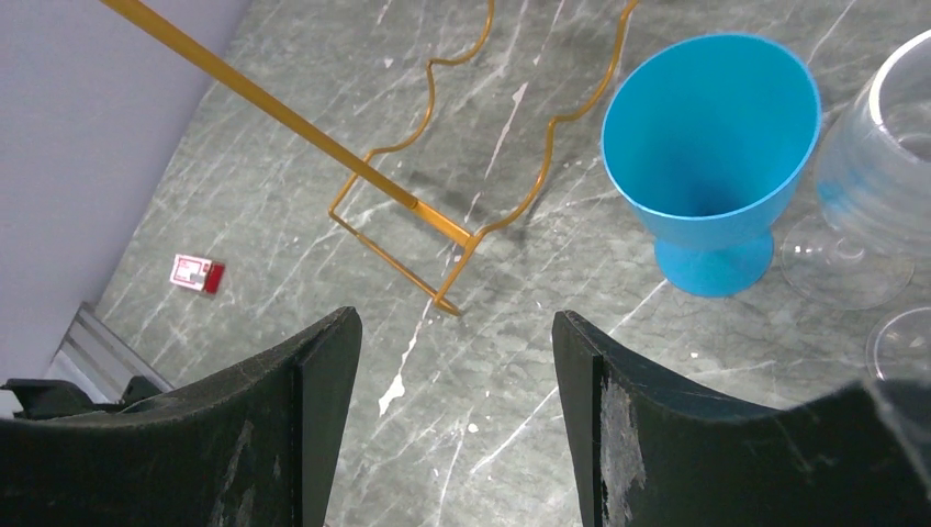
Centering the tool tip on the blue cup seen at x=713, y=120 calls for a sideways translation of 126 mm right.
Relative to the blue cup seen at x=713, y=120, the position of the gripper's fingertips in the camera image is lower.
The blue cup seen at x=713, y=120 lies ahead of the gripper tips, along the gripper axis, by 127 mm.
